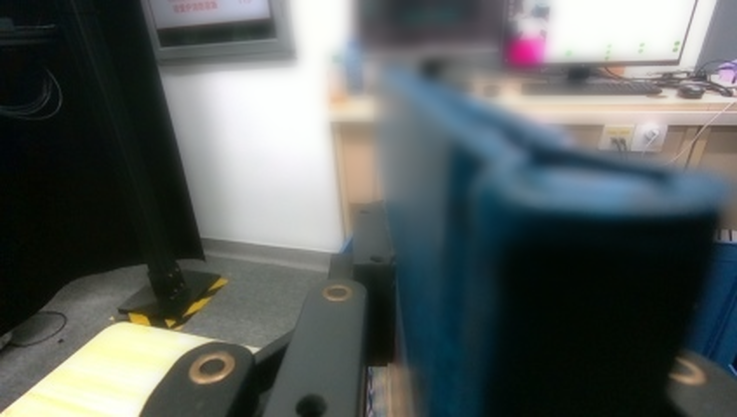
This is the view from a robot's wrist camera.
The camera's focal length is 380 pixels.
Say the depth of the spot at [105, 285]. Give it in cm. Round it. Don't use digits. one hundred seventy-two centimetres
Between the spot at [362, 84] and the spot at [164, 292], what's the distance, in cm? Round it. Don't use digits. one hundred twenty-two centimetres
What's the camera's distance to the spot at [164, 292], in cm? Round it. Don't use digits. one hundred sixty-two centimetres
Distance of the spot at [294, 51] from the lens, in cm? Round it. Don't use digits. one hundred thirty-five centimetres
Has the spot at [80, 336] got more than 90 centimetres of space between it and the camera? yes
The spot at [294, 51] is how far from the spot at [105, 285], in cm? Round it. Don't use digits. one hundred thirty-seven centimetres
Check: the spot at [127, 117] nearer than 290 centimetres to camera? yes
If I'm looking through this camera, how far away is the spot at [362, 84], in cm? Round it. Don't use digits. one hundred fifty-two centimetres
